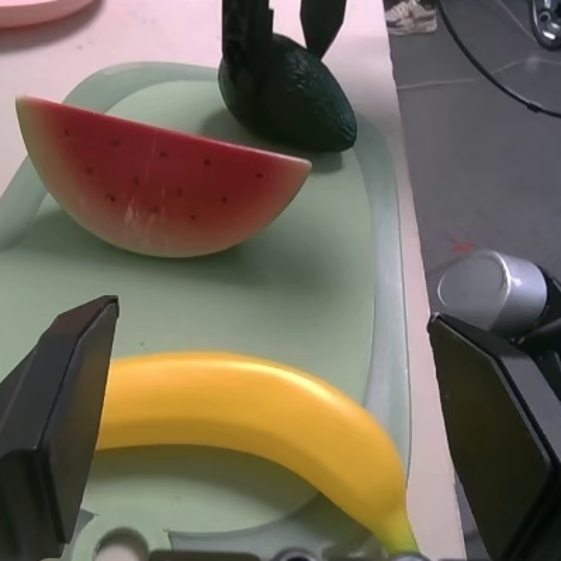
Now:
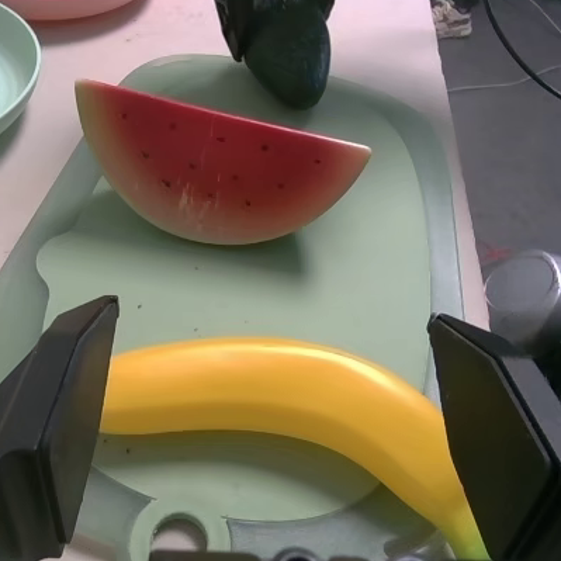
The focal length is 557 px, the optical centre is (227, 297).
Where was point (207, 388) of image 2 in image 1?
[147, 405]
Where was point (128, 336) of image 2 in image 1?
hidden
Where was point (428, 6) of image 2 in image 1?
[380, 11]
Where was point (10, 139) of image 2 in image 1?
out of view
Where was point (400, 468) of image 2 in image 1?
[334, 479]
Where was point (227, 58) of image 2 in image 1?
[180, 66]
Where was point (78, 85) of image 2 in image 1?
[18, 101]
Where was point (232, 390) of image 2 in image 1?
[172, 406]
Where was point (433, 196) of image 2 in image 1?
[380, 203]
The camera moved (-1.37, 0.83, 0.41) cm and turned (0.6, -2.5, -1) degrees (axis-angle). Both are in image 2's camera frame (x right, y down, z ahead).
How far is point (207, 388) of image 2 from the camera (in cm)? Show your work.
In image 1: (147, 405)
Lens distortion: small
With the camera's turn undone = (147, 405) rotated by (-0.6, 2.5, 1) degrees = (170, 409)
Parallax in x = 170 - 207 = -37 px
Pixels from centre = 170 - 227 = -57 px
Depth = (focal length · move right - pixels from centre · move ahead) / parallax = (557 · (-1.37) - (-57) · 0.41) / (-37) = (-763.09 - (-23.37)) / (-37) = -739.72 / (-37) = 20.0 cm
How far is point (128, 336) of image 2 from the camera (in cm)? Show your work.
In image 1: hidden, so can't triangulate
Depth ≈ 23.8 cm
